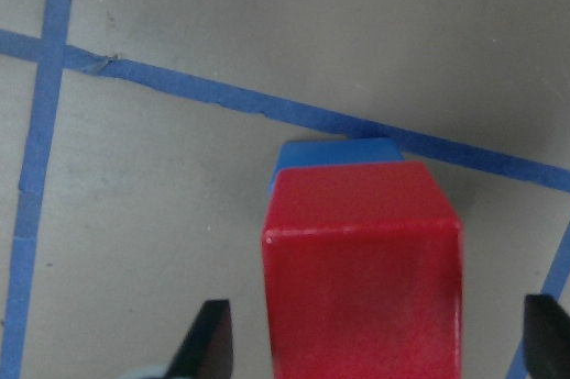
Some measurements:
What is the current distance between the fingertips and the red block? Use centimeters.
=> about 4.7cm
